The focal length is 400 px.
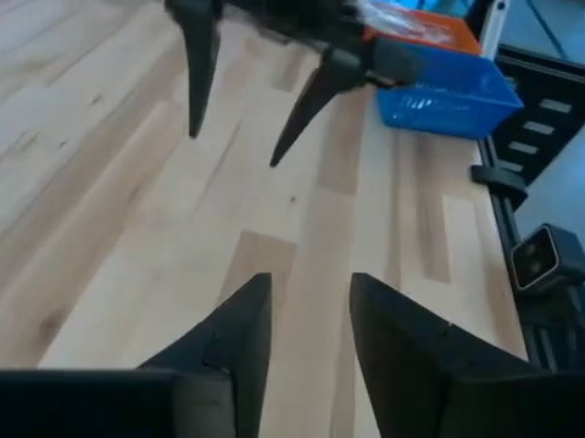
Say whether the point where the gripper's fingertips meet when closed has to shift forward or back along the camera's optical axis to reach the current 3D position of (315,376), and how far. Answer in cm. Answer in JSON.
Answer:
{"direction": "forward", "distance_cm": 14.7}

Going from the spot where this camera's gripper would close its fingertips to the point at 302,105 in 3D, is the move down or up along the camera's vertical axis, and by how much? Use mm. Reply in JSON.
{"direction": "up", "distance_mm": 93}

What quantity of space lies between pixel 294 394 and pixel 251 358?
0.20 metres

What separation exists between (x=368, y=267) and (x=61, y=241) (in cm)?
23.7

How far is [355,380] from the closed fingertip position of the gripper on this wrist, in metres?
0.18

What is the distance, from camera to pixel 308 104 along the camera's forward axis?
0.25m

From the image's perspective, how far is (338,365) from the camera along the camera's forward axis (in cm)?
26.4

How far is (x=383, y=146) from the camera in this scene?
44.4 centimetres

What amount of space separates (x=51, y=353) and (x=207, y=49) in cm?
20.7

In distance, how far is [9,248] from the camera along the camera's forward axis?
0.896 ft

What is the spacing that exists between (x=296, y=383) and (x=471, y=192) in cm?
28.2

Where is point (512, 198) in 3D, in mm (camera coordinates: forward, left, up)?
(428, -236, 22)

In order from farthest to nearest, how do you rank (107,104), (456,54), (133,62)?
(456,54) → (133,62) → (107,104)

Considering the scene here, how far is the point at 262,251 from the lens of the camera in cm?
31.5

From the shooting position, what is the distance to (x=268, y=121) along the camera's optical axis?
43.6 cm

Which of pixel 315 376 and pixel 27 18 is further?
pixel 27 18

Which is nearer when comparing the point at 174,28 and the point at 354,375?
the point at 354,375

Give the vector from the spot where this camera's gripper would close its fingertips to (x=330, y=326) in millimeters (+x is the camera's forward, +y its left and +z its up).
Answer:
(173, -20, -57)

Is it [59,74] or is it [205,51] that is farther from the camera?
[59,74]

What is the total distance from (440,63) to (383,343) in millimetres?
523

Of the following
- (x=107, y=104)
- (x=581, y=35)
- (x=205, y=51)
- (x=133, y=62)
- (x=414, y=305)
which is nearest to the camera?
(x=414, y=305)

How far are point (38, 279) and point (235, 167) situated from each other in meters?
0.19

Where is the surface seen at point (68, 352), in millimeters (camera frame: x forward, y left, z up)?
(236, 137, -82)

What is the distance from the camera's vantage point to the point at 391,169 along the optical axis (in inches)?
16.45

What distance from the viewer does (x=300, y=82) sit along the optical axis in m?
0.51

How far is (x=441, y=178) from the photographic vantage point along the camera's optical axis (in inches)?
16.72

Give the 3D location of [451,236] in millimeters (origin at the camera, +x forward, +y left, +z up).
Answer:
(368, -147, -16)
